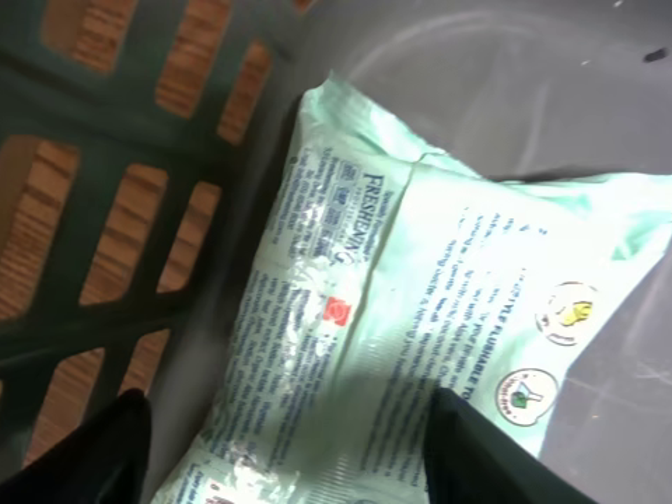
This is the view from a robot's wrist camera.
### Does the hand's line of travel pass the teal packet at [441, 277] at a distance of 29 millimetres or less? Return a boolean.
False

### What forward advance puts the fingertips level with the teal packet at [441, 277]? (in mm) A rough figure will do. Number only.
11

